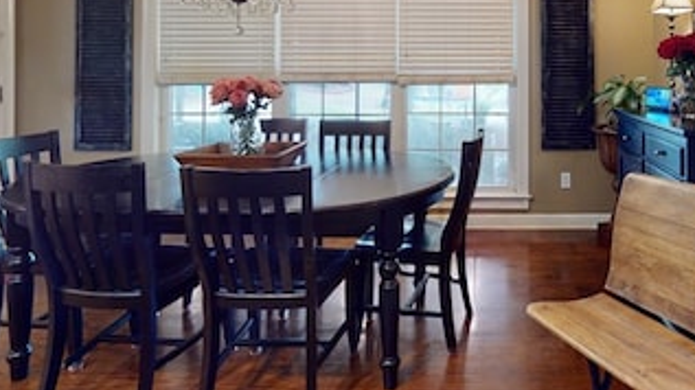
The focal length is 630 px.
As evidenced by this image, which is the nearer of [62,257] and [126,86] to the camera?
[62,257]

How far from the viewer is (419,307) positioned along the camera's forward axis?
3.16 meters

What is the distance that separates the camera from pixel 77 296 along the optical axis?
8.01 ft

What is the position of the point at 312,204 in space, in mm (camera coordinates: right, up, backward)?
(-99, -25, -2155)

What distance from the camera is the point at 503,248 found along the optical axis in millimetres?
4196

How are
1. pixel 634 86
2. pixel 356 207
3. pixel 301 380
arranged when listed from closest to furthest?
pixel 356 207
pixel 301 380
pixel 634 86

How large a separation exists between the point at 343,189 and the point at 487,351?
96 centimetres

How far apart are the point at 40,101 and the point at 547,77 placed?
3707mm

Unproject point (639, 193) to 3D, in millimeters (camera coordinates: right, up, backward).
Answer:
(962, -3, -1952)

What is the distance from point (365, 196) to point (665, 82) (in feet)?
9.31

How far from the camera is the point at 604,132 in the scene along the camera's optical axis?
3887mm

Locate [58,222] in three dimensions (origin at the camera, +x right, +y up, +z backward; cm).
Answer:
(-91, -7, -234)

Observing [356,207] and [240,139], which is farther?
[240,139]

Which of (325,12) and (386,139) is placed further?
(325,12)

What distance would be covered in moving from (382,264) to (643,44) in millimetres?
2979

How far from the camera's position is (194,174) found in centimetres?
216

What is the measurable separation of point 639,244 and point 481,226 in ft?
9.00

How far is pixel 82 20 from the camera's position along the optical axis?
4.97 m

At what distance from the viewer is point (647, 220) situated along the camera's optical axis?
191 centimetres

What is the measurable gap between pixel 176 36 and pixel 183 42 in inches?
2.6

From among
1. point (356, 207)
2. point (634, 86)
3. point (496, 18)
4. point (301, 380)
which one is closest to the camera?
point (356, 207)

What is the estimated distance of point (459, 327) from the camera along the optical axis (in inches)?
119

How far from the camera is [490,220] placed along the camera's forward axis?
15.3ft
